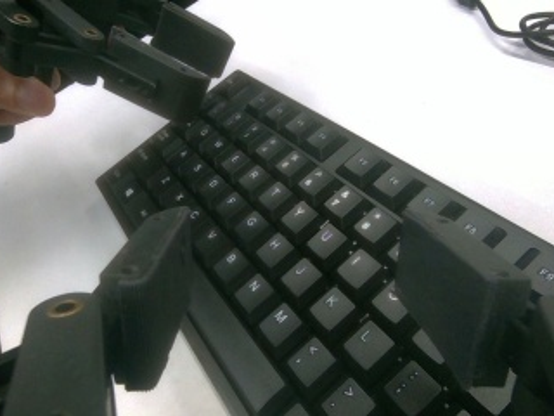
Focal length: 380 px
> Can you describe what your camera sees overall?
A black keyboard lies at an angle on a pale surface, with dark gripper fingers reaching in from the bottom corners. At the upper left, part of a hand is next to another black gripper-like device whose jaws are over the keyboard's edge. A dark cable is looped in the upper right corner.
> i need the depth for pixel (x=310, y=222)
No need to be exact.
Depth: 171 millimetres.
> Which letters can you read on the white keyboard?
The keyboard is black, not white, and letters such as G, H, J, K, N and M can be read on it.
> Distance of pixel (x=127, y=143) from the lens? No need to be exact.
Approximately 286 millimetres.
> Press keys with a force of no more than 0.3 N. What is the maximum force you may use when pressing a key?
0.3 N
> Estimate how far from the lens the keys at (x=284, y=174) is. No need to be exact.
Looks like 193 millimetres.
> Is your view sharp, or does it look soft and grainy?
It looks somewhat soft and grainy, though many of the larger letters can still be read.
